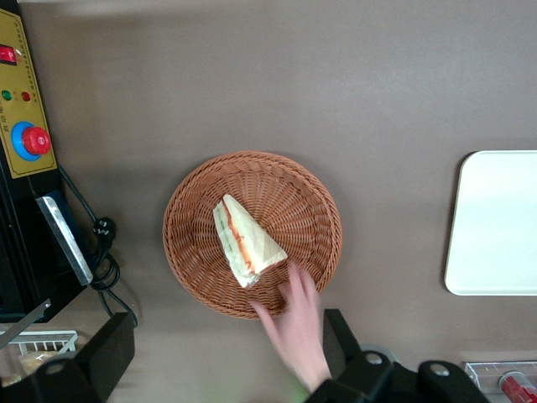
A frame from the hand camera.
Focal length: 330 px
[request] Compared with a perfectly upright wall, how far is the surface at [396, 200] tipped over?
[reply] 90 deg
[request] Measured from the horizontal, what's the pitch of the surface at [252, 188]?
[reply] 2 deg
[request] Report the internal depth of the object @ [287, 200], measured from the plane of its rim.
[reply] 4 centimetres
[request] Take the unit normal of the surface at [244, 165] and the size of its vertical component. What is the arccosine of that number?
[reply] 58 deg
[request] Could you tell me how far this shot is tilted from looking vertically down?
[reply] 15 deg
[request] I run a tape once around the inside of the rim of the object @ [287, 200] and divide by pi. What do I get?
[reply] 27 centimetres
